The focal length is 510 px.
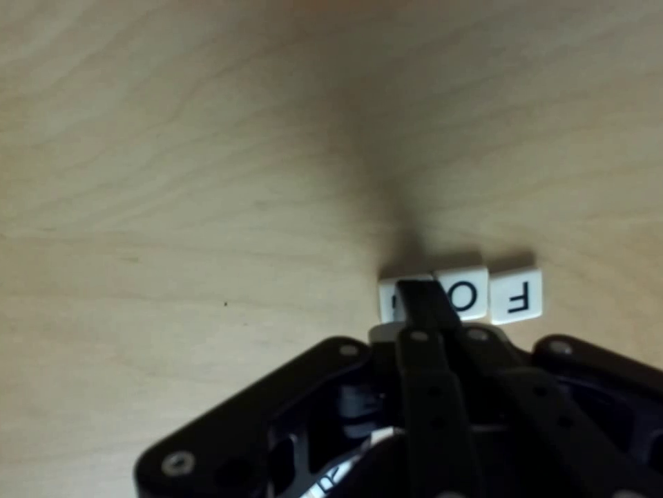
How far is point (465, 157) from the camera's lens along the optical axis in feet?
0.525

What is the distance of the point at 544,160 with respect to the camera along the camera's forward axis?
0.163m

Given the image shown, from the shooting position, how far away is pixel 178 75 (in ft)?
0.467

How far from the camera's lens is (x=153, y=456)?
0.087 m

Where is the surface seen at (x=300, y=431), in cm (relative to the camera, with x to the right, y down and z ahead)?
(-0.6, 3.7, 10.2)

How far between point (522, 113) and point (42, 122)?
0.463 feet

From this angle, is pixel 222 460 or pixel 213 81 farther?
pixel 213 81

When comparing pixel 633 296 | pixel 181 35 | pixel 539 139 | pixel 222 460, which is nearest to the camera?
pixel 222 460

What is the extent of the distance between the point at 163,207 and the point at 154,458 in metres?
0.086

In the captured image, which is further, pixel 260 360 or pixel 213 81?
pixel 260 360

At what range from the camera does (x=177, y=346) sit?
0.565 feet

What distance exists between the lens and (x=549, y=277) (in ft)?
0.586

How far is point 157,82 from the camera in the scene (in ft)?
0.467

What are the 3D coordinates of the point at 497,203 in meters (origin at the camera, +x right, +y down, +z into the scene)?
(0.054, -0.015, 0.167)

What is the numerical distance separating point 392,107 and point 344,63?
0.019m

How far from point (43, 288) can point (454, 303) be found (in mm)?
134

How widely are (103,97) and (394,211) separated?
92 mm

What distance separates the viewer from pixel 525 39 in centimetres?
14.9

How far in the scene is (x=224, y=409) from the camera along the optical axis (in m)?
0.100

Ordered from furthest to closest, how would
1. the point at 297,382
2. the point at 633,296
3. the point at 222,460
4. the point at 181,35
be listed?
the point at 633,296 → the point at 181,35 → the point at 297,382 → the point at 222,460

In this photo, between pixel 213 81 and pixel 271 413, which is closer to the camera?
pixel 271 413

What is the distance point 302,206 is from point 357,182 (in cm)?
1.9

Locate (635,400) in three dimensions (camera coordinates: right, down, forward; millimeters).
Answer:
(62, 31, 104)
